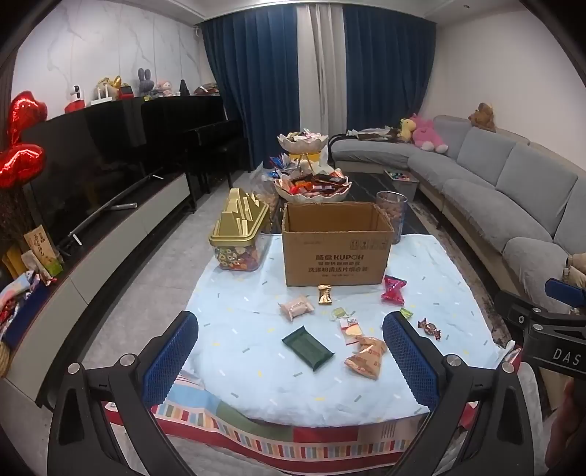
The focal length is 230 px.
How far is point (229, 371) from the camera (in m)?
0.362
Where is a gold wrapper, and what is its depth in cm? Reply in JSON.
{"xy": [365, 362], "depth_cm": 33.6}
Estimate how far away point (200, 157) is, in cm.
188.7
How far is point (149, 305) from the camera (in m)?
1.036
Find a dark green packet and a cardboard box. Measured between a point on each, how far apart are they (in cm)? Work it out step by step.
Dark green packet: pixel (300, 341), depth ≈ 40.4 cm
Cardboard box: pixel (332, 243), depth ≈ 45.4 cm
Offset across the image ≈ 19.9 cm
Depth offset = 45.4 − 40.4 = 5.0 cm
Straight-line distance = √(offset across the image² + depth offset²) = √(19.9² + 5.0²) = 20.5 cm
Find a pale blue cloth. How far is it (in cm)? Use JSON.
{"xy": [241, 359], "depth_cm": 38.3}
